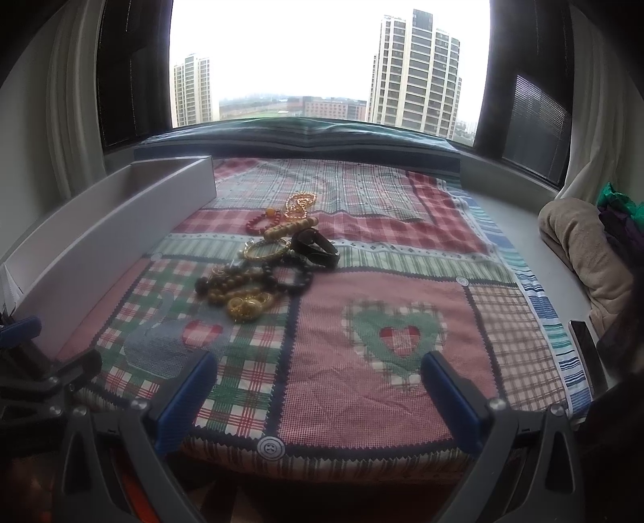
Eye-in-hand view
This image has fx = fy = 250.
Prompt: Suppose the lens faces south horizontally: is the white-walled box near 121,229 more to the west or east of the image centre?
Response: East.

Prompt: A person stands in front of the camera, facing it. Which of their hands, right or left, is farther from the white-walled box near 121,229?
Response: Left.

